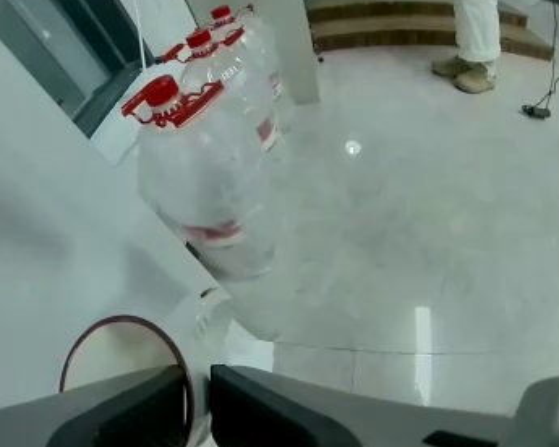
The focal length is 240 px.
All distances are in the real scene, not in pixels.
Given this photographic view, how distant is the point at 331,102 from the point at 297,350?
41.49 inches

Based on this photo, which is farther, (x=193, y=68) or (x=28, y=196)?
(x=193, y=68)

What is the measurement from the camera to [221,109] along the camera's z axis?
0.419 metres

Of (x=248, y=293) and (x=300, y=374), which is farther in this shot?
(x=248, y=293)

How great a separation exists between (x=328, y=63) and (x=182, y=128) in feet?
4.480

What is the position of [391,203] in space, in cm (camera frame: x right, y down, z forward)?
(34.5, -6.4, 78.3)

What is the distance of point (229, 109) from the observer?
0.447 meters

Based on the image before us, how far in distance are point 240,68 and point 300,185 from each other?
41.7 cm

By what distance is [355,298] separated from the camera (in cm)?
62.9

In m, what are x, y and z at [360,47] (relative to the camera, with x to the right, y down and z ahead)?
(0.578, -1.102, 1.476)

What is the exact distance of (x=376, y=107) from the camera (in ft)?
3.522

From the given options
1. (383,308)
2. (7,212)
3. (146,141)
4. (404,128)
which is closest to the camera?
(7,212)

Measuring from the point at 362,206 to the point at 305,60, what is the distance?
0.672 meters

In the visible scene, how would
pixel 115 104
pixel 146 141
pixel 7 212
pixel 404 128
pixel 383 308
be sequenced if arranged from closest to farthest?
1. pixel 7 212
2. pixel 146 141
3. pixel 383 308
4. pixel 115 104
5. pixel 404 128

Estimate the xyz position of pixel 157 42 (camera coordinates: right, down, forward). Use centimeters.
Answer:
(-47.1, -83.5, 88.6)

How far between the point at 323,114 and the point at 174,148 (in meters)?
0.876

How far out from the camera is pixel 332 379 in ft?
1.706

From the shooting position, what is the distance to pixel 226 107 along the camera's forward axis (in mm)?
438

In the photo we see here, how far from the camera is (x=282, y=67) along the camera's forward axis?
102.1 centimetres

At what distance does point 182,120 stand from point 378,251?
1.935 ft

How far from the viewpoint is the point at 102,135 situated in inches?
25.21

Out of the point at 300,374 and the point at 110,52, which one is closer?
the point at 300,374

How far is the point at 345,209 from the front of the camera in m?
0.791
